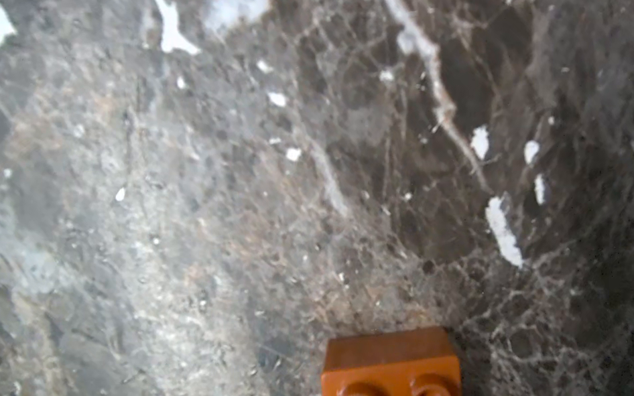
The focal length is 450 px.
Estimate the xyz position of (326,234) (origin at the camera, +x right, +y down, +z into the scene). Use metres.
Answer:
(0.003, 0.009, 0.115)

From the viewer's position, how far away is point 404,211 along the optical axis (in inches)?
4.42

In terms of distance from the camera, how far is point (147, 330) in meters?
0.122

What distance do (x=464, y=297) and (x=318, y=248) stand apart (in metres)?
0.040

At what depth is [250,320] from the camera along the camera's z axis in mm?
119

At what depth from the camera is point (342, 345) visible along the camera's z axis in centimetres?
11.1

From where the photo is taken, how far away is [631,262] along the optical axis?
10.7 centimetres

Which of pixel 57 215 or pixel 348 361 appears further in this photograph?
pixel 57 215

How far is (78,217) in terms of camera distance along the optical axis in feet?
0.396

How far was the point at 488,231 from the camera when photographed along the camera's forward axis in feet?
0.362

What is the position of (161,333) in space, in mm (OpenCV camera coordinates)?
(-39, 33, 121)

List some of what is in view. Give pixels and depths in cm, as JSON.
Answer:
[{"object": "orange brick", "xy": [391, 389], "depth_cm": 9.5}]

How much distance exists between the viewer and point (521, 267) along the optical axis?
0.361 ft

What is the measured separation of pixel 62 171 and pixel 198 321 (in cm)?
4.5

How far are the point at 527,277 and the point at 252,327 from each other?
7.3cm

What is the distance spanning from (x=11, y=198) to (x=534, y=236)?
128 millimetres
